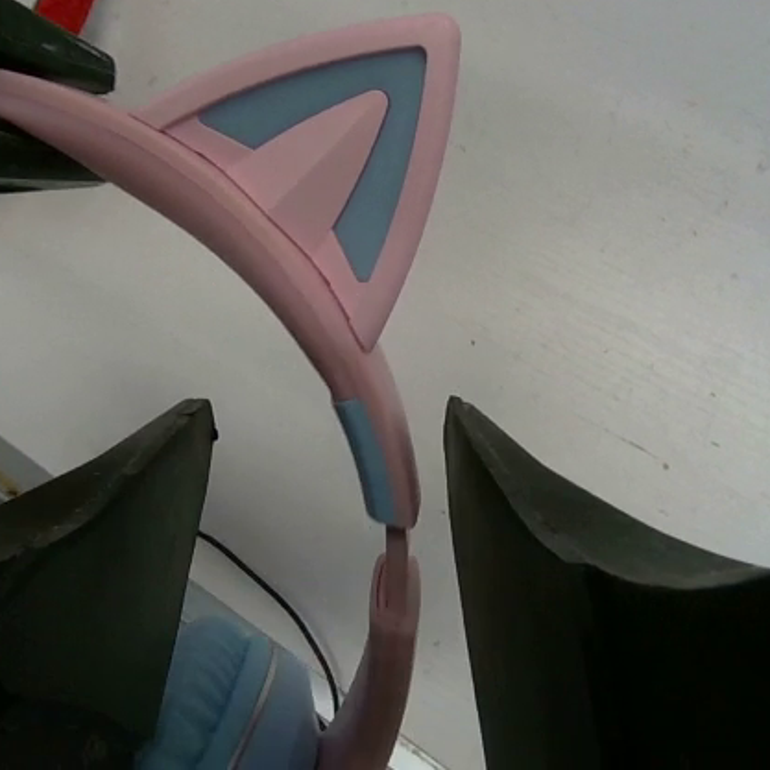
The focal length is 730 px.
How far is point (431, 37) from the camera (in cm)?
10.8
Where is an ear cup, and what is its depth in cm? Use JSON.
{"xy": [252, 676], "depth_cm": 14.2}
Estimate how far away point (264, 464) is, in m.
0.339
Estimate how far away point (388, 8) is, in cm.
35.6
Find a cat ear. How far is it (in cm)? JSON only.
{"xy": [325, 124], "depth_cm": 11.0}
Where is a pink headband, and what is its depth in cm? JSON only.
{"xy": [312, 205], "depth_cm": 11.1}
